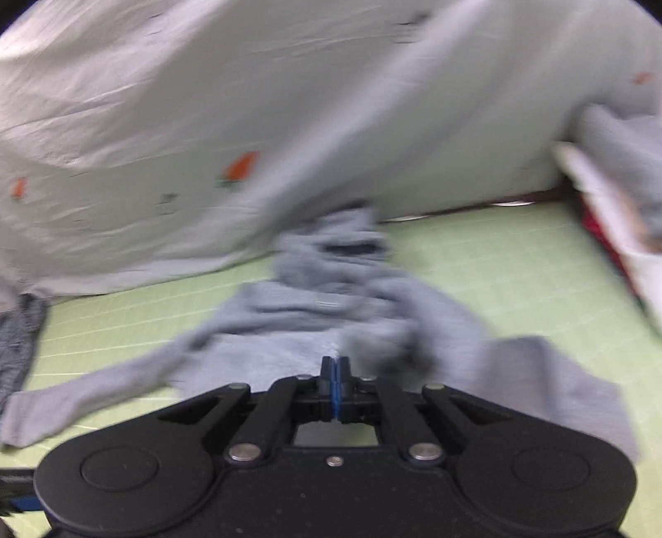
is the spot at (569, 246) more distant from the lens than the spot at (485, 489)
Yep
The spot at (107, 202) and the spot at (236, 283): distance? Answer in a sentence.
Taking depth into account, the spot at (107, 202) and the spot at (236, 283) are 8.2 inches apart.
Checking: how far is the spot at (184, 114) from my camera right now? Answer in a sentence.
Measured from the camera, the spot at (184, 114) is 9.8 inches away.
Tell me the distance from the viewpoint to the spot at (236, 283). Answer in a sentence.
Looking through the camera, the spot at (236, 283) is about 13.1 inches away.
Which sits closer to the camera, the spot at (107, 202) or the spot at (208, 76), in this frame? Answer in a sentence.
In the comparison between the spot at (107, 202) and the spot at (208, 76), the closer to the camera is the spot at (208, 76).
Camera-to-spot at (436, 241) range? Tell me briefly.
The depth of the spot at (436, 241) is 13.5 inches.
